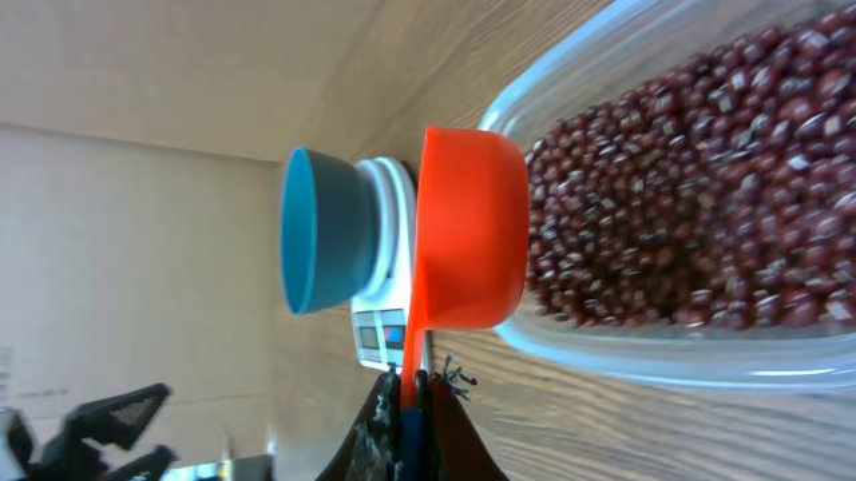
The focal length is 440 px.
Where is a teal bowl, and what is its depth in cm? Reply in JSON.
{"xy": [328, 226], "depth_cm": 36.4}
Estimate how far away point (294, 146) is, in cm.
98.3
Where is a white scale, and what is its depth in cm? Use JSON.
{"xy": [381, 301], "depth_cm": 43.7}
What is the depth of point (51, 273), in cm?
95.7
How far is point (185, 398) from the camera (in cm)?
105.9
